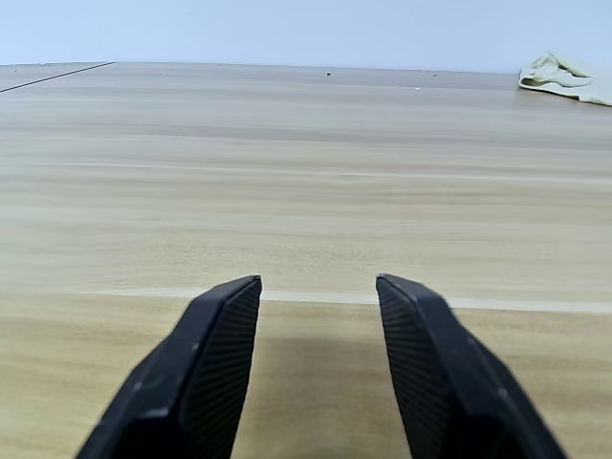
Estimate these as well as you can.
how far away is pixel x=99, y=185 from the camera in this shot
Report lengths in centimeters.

About 21.0 centimetres from the camera.

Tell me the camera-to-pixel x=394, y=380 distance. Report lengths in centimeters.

Around 8.1 centimetres.

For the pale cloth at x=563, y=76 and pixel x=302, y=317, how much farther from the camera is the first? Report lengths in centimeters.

By about 36.4 centimetres.

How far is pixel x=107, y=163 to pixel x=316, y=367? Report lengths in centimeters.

24.2 centimetres

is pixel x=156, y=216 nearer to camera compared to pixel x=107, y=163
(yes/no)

yes

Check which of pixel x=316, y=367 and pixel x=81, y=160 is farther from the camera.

Pixel x=81, y=160, I'd say.

